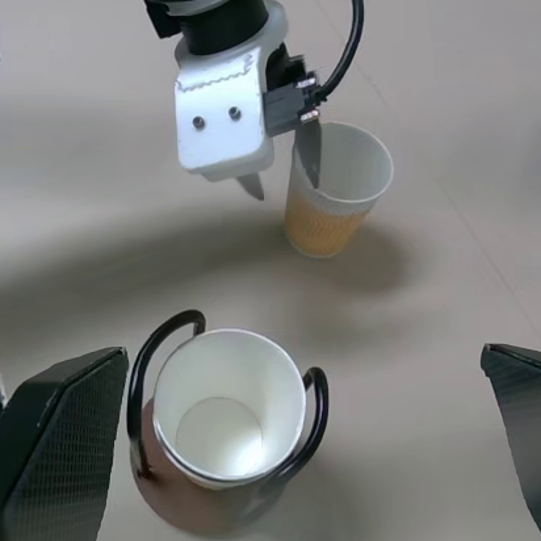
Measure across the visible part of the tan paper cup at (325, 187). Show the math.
True size ≈ 10.0 cm
Edge pixels: (289, 239), (366, 131)
Size in the image = √((366 - 289)² + (239 - 131)²) = 133 px
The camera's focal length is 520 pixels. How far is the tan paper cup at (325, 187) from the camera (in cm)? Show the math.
Distance = focal length × true size / size in the image = 520 × 10.0 / 133 = 39.1 cm
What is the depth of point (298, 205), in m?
0.38
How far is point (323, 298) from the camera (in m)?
0.41
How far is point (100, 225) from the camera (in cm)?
41.5
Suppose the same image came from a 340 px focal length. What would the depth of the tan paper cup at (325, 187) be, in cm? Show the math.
Distance = focal length × true size / size in the image = 340 × 10.0 / 133 = 25.6 cm
